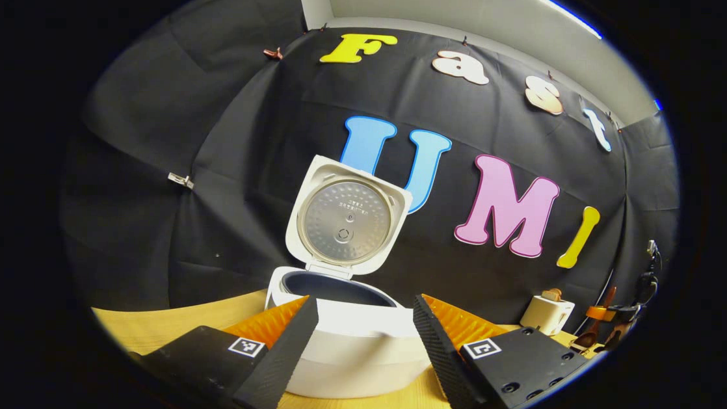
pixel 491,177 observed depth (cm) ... 53.8
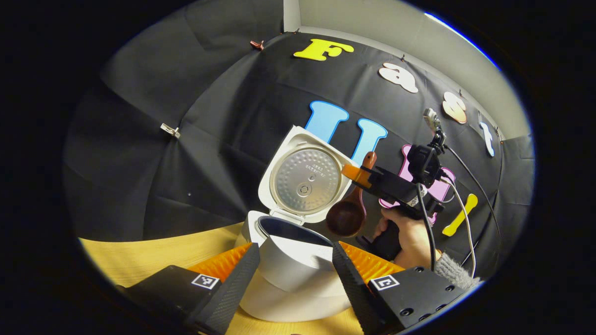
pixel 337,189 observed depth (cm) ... 43.8
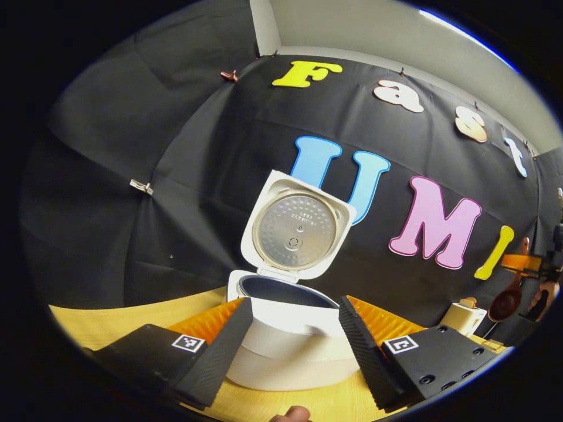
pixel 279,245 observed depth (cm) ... 42.4
